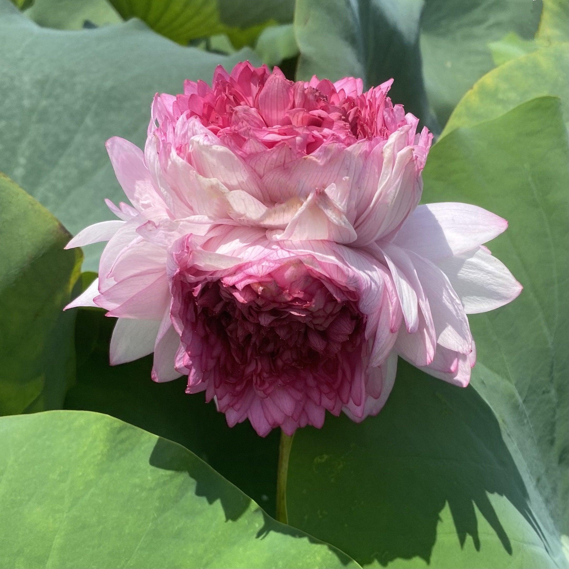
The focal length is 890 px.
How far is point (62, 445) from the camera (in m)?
0.39
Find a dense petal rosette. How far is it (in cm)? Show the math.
Pixel: (290, 250)
Edge pixels: (109, 202), (508, 301)
Apparent span = sqrt((508 - 109)**2 + (301 - 202)**2) = 411 px
Physical span ~ 17.0 cm
Depth = focal length * physical span / apparent span = 890 * 17.0 / 411 = 36.8 cm
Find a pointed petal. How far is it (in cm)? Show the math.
Pixel: (448, 229)
Edge pixels: (395, 236), (506, 221)
Apparent span = sqrt((506 - 395)**2 + (236 - 221)**2) = 112 px
Physical span ~ 4.9 cm
Depth = focal length * physical span / apparent span = 890 * 4.9 / 112 = 38.9 cm
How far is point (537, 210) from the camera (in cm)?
47.5
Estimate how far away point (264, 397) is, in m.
0.40
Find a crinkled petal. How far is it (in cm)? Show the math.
Pixel: (318, 222)
Edge pixels: (269, 232), (345, 218)
Apparent span = sqrt((345 - 269)**2 + (232 - 218)**2) = 77 px
Physical span ~ 3.1 cm
Depth = focal length * physical span / apparent span = 890 * 3.1 / 77 = 35.8 cm
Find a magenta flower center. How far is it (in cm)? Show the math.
Pixel: (270, 334)
Edge pixels: (185, 329), (362, 337)
Apparent span = sqrt((362 - 185)**2 + (337 - 329)**2) = 177 px
Physical span ~ 7.5 cm
Depth = focal length * physical span / apparent span = 890 * 7.5 / 177 = 37.7 cm
